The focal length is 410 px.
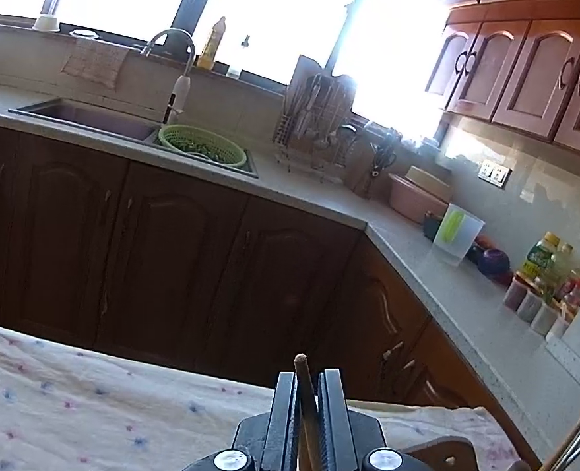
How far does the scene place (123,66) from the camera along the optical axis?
1409 mm

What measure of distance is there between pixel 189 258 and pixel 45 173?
0.509 metres

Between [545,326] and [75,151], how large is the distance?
1334mm

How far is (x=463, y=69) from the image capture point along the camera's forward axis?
4.619ft

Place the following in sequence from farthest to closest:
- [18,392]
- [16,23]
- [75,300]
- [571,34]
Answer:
[16,23] > [75,300] > [571,34] > [18,392]

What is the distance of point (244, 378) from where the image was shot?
1.388 meters

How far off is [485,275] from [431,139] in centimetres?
83.7

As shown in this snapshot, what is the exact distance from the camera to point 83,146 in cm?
100.7

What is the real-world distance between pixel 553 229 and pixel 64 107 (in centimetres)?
176.4

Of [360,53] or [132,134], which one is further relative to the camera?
[360,53]

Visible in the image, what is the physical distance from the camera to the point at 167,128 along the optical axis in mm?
1302

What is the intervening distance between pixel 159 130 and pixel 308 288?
2.469 ft

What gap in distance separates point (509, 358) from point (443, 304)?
0.609 ft

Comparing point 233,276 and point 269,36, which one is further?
point 269,36

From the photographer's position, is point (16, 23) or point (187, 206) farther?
point (16, 23)

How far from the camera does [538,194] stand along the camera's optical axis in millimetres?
1257

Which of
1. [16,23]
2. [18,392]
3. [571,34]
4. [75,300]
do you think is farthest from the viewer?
[16,23]

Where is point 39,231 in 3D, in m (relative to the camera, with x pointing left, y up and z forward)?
(0.758, 0.030, 1.068)

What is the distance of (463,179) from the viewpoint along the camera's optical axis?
1.719m

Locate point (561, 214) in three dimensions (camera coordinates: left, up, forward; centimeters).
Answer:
(-89.1, 9.2, 113.2)

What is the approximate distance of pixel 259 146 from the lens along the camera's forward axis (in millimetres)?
1606

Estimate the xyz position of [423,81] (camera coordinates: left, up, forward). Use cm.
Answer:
(-59.0, 70.5, 167.4)

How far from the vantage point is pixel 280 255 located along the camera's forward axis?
1229mm
